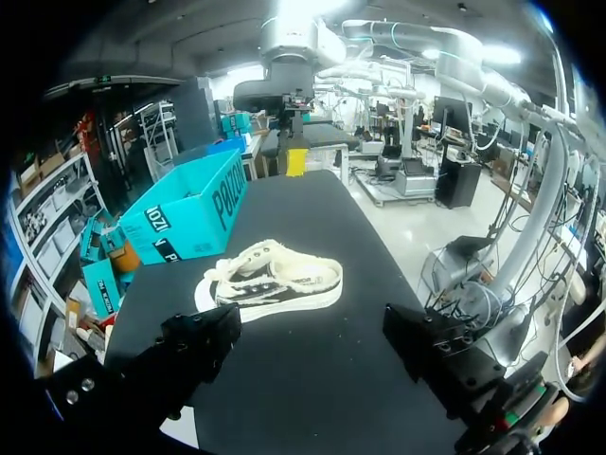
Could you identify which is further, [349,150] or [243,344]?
[349,150]

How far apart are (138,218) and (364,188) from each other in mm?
2075

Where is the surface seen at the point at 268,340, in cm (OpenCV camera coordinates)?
(-6.3, 16.6, 27.6)

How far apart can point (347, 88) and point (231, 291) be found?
242.9 centimetres

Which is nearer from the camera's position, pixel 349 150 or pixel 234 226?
pixel 234 226

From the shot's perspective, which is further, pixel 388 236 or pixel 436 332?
pixel 388 236

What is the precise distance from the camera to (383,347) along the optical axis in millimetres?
250

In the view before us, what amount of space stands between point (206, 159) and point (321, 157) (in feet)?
8.108

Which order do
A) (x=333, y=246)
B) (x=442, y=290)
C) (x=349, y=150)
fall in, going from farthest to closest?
(x=349, y=150)
(x=442, y=290)
(x=333, y=246)

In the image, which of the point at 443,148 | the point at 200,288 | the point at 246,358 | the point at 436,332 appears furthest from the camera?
the point at 443,148

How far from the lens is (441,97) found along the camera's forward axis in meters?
1.423

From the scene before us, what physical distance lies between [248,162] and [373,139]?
8.420ft

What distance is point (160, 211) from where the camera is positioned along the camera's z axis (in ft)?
1.120

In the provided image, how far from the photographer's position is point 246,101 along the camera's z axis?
228 mm

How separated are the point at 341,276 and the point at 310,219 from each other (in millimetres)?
244

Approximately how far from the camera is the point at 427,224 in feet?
5.231

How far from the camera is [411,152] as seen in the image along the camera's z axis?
1914mm

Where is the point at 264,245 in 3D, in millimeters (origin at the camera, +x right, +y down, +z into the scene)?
(-68, 18, 303)

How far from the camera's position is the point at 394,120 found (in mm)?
2637

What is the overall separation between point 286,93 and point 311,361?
374 mm

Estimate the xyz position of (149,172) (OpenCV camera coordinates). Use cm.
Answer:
(-313.1, -119.9, 284.5)

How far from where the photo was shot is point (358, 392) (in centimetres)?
20.1

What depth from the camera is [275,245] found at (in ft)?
0.995
